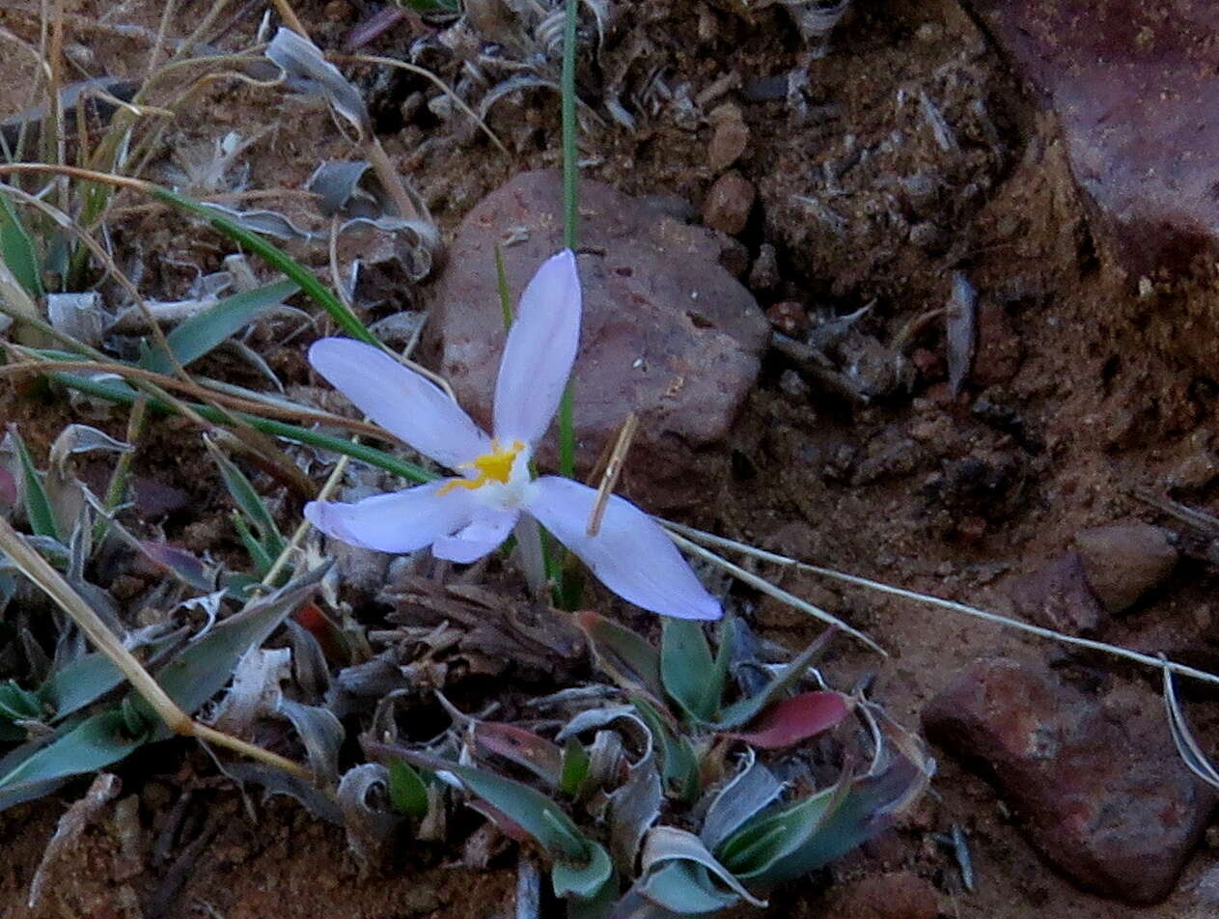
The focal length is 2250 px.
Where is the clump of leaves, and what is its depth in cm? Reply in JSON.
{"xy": [677, 774], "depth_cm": 24.2}
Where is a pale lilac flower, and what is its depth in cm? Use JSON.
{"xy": [499, 459], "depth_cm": 23.8}
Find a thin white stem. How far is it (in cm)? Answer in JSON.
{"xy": [774, 591], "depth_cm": 25.7}
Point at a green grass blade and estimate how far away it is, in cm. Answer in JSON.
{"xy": [260, 422], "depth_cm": 26.6}
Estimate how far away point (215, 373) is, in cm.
29.9
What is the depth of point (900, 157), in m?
0.310
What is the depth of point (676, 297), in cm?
29.5
